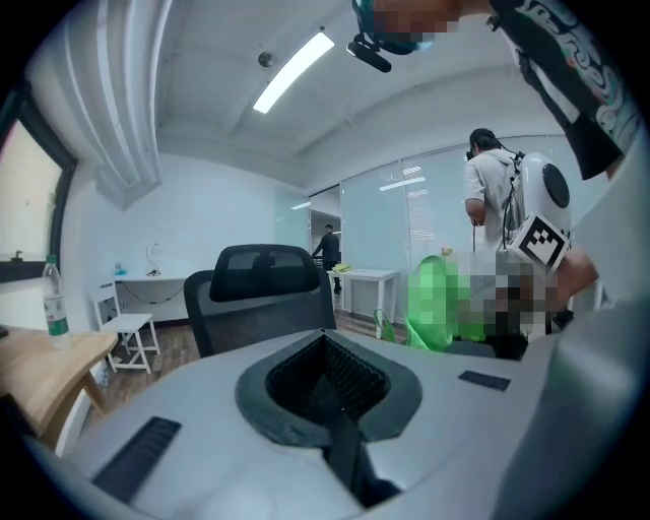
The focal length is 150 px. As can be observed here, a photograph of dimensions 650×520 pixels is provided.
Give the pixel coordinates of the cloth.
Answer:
[436, 305]

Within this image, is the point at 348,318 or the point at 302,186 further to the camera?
the point at 302,186

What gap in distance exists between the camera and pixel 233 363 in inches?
2.41

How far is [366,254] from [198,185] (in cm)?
318.7

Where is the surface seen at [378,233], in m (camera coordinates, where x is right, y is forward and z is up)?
(0.914, 2.615, 0.452)

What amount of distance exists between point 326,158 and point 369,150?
113.5 cm

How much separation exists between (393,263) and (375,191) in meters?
1.379

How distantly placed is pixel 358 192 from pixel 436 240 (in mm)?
1729

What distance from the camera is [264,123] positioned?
2487 millimetres

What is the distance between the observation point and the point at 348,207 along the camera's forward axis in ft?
10.050

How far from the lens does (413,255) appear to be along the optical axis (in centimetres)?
220.1

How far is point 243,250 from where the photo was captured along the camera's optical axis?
0.468 meters

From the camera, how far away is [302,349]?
0.265ft

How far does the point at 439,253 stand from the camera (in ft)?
6.421

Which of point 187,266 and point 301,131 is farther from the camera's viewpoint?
point 301,131

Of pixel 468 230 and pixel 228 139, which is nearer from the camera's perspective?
pixel 468 230

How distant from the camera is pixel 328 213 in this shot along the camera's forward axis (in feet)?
11.871

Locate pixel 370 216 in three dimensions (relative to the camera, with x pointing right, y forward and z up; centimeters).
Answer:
(80.9, 273.6, 77.7)
